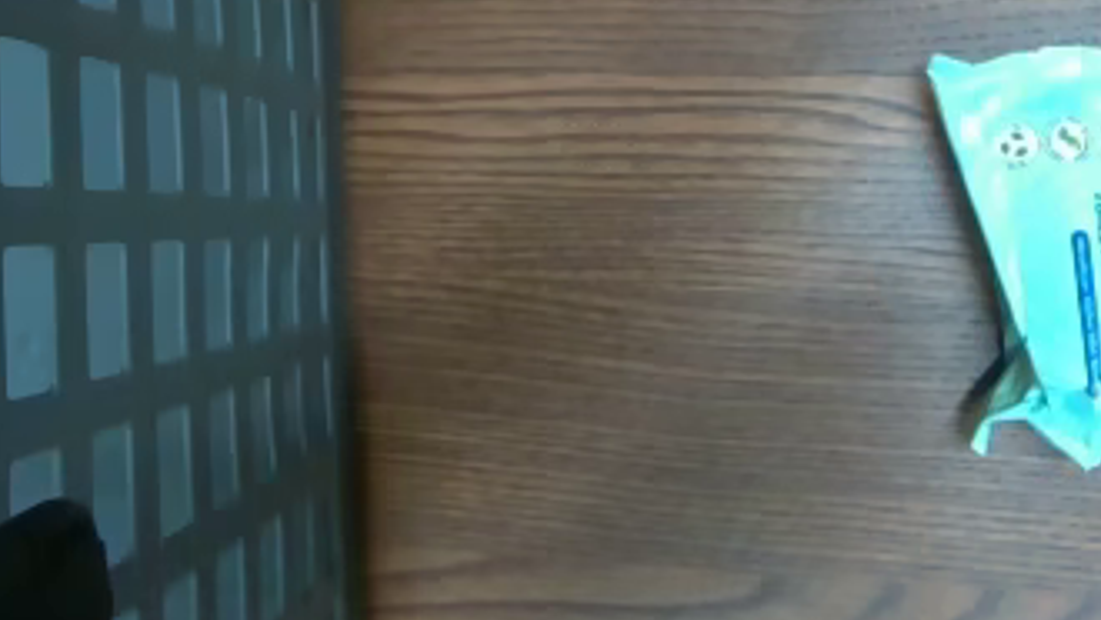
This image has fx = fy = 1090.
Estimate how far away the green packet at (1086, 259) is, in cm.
31.9
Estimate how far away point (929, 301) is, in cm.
34.8
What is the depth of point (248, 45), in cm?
29.4
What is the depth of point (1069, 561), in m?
0.340
